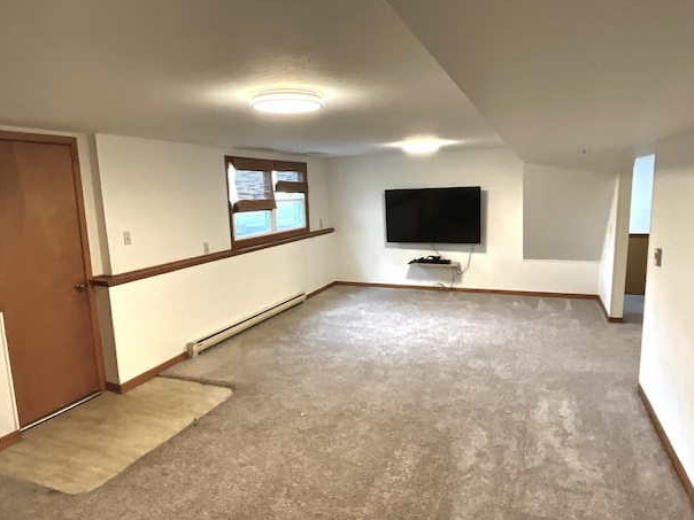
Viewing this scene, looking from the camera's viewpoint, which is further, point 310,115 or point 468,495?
point 310,115

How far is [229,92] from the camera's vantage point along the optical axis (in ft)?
7.35

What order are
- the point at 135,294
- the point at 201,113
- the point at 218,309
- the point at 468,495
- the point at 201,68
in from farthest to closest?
the point at 218,309
the point at 135,294
the point at 201,113
the point at 468,495
the point at 201,68

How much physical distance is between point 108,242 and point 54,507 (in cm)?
196

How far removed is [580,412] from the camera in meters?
3.01

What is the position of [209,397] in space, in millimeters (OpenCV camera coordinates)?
(-1041, 1046, 3450)

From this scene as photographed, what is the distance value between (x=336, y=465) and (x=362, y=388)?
1.00m

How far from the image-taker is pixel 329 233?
23.0ft

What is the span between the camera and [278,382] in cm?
365

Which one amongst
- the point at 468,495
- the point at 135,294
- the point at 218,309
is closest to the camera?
the point at 468,495

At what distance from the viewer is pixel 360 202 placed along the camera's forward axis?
6922 mm

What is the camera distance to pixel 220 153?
15.8 feet

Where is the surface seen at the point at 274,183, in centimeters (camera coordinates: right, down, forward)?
(-92, -97, 576)

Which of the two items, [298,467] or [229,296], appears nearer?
[298,467]

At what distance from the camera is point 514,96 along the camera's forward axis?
165 centimetres

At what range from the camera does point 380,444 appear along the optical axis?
8.96 feet

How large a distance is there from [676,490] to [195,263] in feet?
12.8

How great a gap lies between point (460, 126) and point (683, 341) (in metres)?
2.11

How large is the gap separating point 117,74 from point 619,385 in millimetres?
3748

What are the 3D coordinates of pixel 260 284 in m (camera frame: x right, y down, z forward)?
(-1.03, 0.29, 5.40)

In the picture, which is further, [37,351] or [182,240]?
[182,240]

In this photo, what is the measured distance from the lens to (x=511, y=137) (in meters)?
2.84

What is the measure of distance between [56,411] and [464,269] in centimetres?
503
